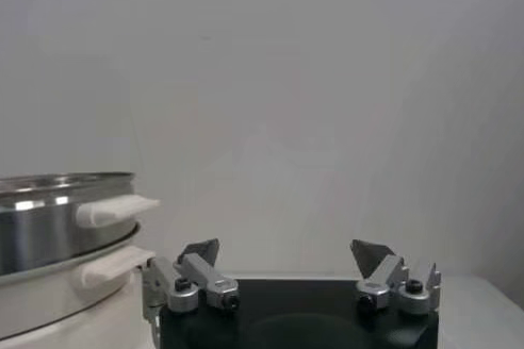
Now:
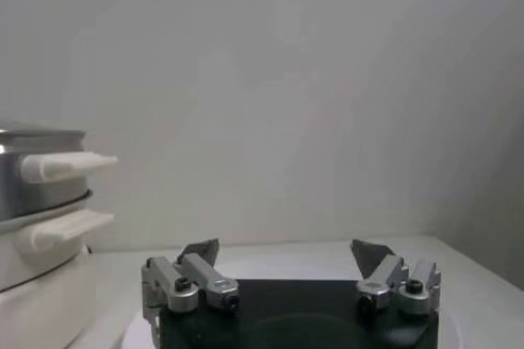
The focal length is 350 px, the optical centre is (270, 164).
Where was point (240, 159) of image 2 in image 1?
[280, 192]
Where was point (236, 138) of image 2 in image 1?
[277, 173]
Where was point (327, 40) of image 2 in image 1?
[368, 79]
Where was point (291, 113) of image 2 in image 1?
[331, 150]
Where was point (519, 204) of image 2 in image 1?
out of view
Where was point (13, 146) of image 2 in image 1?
[73, 196]
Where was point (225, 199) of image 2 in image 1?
[265, 231]
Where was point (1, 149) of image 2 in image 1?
[66, 200]
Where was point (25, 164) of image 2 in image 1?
[79, 212]
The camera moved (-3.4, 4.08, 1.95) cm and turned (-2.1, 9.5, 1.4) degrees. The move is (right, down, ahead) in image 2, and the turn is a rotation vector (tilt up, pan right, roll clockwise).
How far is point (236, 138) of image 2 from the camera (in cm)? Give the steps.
Match in image 1: (277, 173)
Lens distortion: small
Corrected for the turn = (277, 173) rotated by (2.1, -9.5, -1.4) degrees = (219, 161)
Disparity in y = 161 - 138 = 23 px
Pixels from centre = 161 - 164 = -3 px
Depth = (focal length * move down - pixels from centre * move ahead) / disparity = (350 * 4.08 - (-3) * 1.95) / 23 = (1428 - (-5.85)) / 23 = 1433.85 / 23 = 62.3 cm
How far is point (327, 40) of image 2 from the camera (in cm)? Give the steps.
Match in image 1: (368, 79)
Lens distortion: small
Corrected for the turn = (368, 79) rotated by (2.1, -9.5, -1.4) degrees = (306, 67)
Disparity in y = 67 - 40 = 27 px
Pixels from centre = 67 - 164 = -97 px
Depth = (focal length * move down - pixels from centre * move ahead) / disparity = (350 * 4.08 - (-97) * 1.95) / 27 = (1428 - (-189.15)) / 27 = 1617.15 / 27 = 59.9 cm
